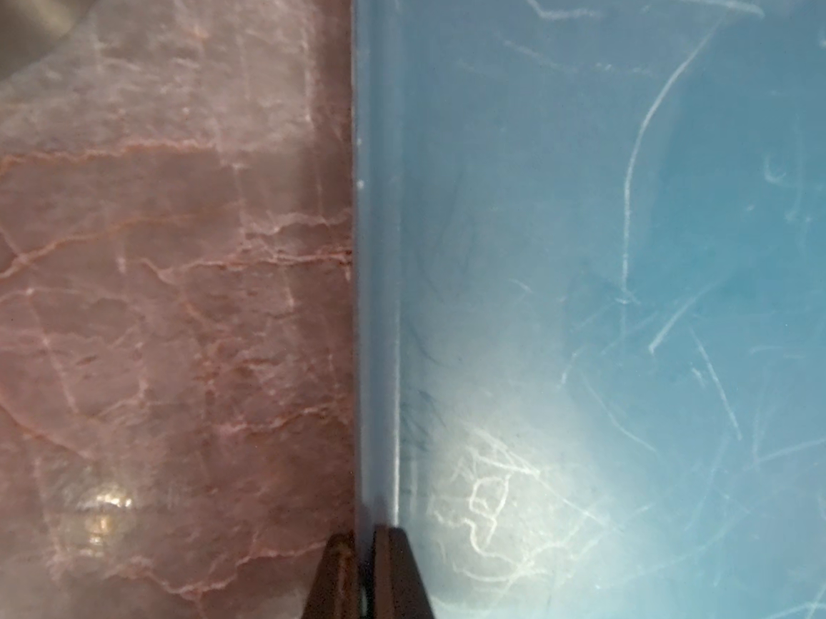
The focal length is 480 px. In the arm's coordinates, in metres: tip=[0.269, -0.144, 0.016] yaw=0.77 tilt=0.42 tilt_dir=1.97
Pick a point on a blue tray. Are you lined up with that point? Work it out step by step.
Blue tray: at (693, 68)
Where the gripper would land: (364, 544)
Error right in the image ≈ 0.063 m
Error up in the image ≈ 0.089 m
Image right, in the arm's axes = (cos(yaw), sin(yaw)) = (cos(0.77), sin(0.77)) = (0.718, 0.696)
Image up, in the arm's axes = (-sin(yaw), cos(yaw)) = (-0.696, 0.718)
Move = error right * image right + error up * image up = 0.063 * (0.718, 0.696) + 0.089 * (-0.696, 0.718) = (-0.017, 0.108) m
Target = tip + move = (0.269, -0.144) + (-0.017, 0.108) = (0.252, -0.036) m
Distance to move = sqrt((-0.017)^2 + 0.108^2) = 0.109 m
Lined up (within 0.02 m)? 0.109 >= 0.02, so no
